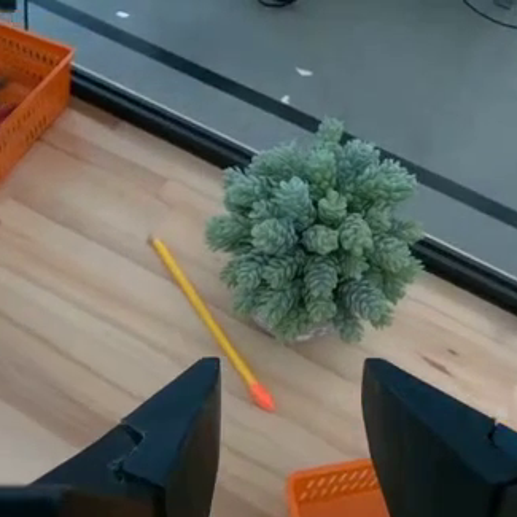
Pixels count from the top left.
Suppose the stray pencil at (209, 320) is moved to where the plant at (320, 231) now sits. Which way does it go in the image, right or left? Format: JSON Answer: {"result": "right"}
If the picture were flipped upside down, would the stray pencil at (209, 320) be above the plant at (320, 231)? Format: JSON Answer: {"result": "yes"}
